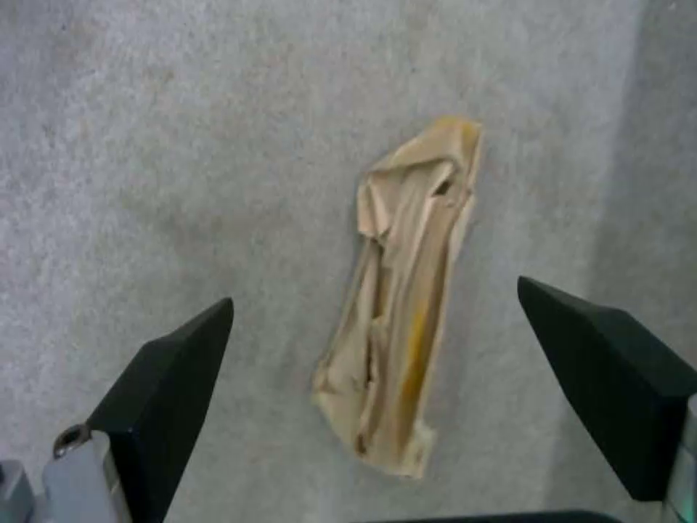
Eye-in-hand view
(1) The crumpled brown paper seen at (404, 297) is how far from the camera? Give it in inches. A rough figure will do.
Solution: 9in
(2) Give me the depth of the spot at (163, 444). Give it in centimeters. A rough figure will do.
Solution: 8cm
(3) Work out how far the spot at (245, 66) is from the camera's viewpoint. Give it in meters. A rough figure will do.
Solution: 0.26m
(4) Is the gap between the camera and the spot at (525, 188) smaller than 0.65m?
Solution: Yes
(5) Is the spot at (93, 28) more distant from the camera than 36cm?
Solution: No
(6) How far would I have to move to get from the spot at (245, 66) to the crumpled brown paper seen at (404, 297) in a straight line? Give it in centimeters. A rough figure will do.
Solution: 17cm
